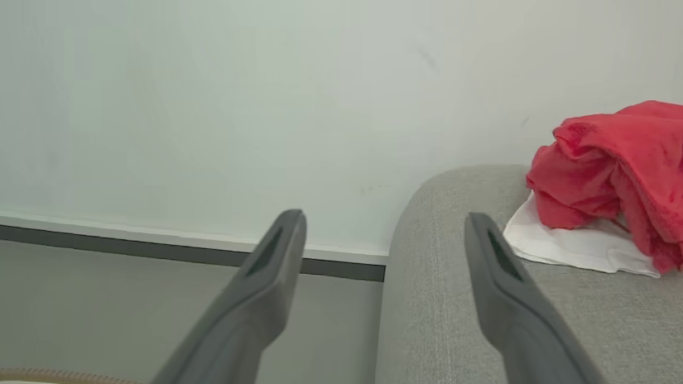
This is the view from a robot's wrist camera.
From the camera's viewpoint, is the red clothing at (652, 186) closer in than the spot at pixel (517, 128)? Yes or no?
Answer:
Yes
What is the depth value of the spot at pixel (256, 75)? I need it in centimetres.
Answer:
Approximately 62.1 cm
Say which is more distant from the camera: the spot at pixel (421, 50) or the spot at pixel (424, 300).
Answer:
The spot at pixel (421, 50)
is the camera less than 80 cm away from the spot at pixel (71, 21)
Yes or no?
Answer:
Yes
distance the spot at pixel (574, 57) and the red clothing at (652, 186)
I need it in centimetres.
Answer:
Approximately 35.9 cm
The spot at pixel (574, 57) is how far from the camera? I need it in centimetres.
Answer:
Approximately 52.4 cm
From this vantage point, how far off is the spot at pixel (257, 11)? I need it in centimetres.
Answer:
Approximately 57.3 cm
Distance from the spot at pixel (421, 50) to the spot at pixel (256, 75)? I need it in centimetres.
Answer:
Approximately 24.9 cm
